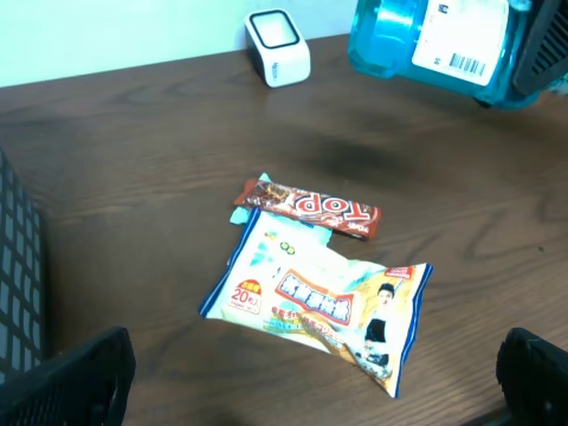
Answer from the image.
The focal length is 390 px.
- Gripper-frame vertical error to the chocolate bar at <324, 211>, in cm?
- It's 13.5 cm down in the gripper's frame.
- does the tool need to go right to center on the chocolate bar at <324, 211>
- Yes
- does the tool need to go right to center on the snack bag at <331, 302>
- Yes
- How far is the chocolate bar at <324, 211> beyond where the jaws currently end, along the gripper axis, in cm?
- Close to 35.9 cm.
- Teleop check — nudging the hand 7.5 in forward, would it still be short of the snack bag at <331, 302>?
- Yes
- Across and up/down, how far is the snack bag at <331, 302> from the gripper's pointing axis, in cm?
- Go 2.0 cm right and 18.7 cm down.
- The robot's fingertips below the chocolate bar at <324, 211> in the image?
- Yes.
